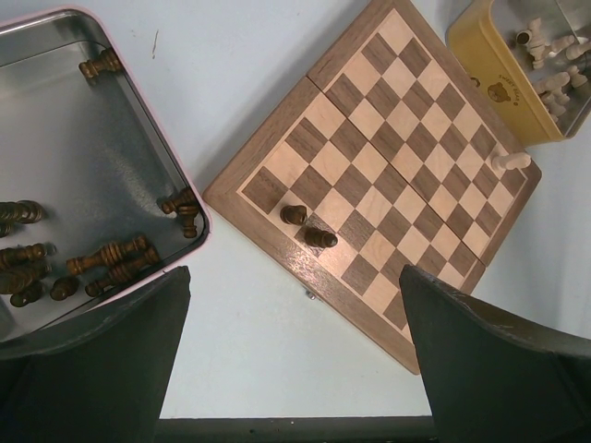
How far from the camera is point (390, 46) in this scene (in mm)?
349

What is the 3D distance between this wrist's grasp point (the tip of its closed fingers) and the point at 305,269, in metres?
0.18

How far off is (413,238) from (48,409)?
13.35 inches

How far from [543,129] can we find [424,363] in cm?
39.6

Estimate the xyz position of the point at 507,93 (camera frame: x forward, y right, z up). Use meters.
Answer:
(0.399, 0.233, 0.146)

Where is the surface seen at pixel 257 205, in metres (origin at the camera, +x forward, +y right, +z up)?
(0.306, -0.035, 0.016)

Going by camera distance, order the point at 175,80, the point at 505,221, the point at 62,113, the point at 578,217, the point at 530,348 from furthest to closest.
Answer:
1. the point at 578,217
2. the point at 505,221
3. the point at 175,80
4. the point at 62,113
5. the point at 530,348

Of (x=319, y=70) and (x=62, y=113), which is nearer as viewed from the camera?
(x=62, y=113)

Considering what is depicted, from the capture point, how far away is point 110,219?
0.28 meters

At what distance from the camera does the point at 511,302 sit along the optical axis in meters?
0.45

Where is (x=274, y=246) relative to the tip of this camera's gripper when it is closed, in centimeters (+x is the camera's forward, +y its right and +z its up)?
(16.4, -1.9, -0.2)

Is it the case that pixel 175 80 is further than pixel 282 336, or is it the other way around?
pixel 282 336

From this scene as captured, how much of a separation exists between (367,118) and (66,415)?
12.71 inches

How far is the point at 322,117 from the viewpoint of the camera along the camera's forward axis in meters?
0.33

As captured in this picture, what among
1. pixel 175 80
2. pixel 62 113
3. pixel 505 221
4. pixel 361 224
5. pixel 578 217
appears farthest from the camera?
pixel 578 217

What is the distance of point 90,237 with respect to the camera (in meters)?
0.28

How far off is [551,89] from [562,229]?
183mm

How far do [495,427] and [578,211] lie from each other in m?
0.54

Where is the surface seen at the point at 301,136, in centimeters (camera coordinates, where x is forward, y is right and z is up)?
(31.8, 0.2, 7.8)

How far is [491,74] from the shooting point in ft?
1.29

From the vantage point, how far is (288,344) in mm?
347

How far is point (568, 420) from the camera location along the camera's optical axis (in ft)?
0.20

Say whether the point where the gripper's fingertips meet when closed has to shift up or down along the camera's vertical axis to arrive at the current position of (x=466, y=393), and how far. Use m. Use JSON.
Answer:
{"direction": "down", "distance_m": 0.025}

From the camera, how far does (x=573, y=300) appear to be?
0.49m

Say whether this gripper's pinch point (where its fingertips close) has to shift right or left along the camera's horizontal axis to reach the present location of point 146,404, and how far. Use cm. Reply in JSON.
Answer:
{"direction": "left", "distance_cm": 4.4}

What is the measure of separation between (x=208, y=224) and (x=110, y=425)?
0.19 m

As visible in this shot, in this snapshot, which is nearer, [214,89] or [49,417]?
[49,417]
